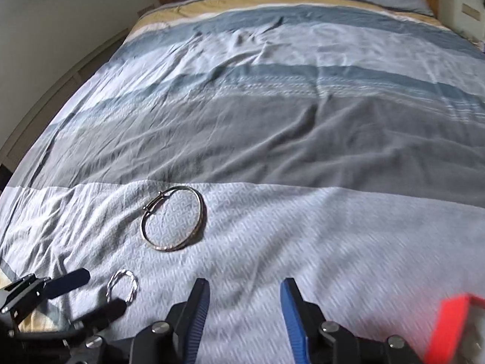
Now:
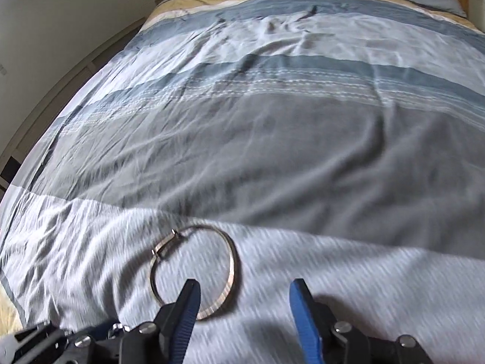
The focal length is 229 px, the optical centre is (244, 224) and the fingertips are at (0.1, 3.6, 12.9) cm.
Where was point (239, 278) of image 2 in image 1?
[205, 217]
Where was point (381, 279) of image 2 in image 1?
[305, 208]
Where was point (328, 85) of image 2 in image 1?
[278, 86]
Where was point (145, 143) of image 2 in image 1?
[137, 137]
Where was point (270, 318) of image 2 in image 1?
[226, 240]
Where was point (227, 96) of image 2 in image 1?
[199, 100]
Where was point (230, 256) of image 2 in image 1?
[198, 204]
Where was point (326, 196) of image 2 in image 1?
[264, 159]
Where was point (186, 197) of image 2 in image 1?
[168, 169]
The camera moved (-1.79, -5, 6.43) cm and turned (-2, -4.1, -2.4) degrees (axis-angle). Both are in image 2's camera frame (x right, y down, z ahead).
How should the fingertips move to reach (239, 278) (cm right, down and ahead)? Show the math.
Match in image 1: (205, 217)
Lens distortion: small
Corrected for the turn = (205, 217) rotated by (2, 4.1, 2.4) degrees = (222, 208)
Parallax in y = 208 - 278 = -70 px
Pixels from centre = 208 - 224 = -16 px
Depth = (focal length · move down - pixels from centre · move ahead) / parallax = (229 · (-5) - (-16) · 6.43) / (-70) = (-1145 - (-102.88)) / (-70) = -1042.12 / (-70) = 14.9 cm
Right of the camera = (x - centre x) · depth / focal length = (239 - 244) · 14.9 / 229 = -0.3 cm
Down from the camera = (y - centre y) · depth / focal length = (278 - 224) · 14.9 / 229 = 3.5 cm
Offset = (right, down, depth) - fingertips = (-0.3, 3.5, 14.9) - (0.1, 3.6, 12.9) = (-0.4, -0.1, 2.0) cm
Between the fingers? no
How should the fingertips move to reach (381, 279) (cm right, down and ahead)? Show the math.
Match in image 1: (305, 208)
Lens distortion: too large to triangulate
Depth by eye ≈ 11.6 cm
Right of the camera ≈ 8.2 cm
Down from the camera ≈ 3.3 cm
Offset = (right, down, depth) - fingertips = (8.2, 3.3, 11.6) - (0.1, 3.6, 12.9) = (8.1, -0.3, -1.3) cm
Between the fingers? no
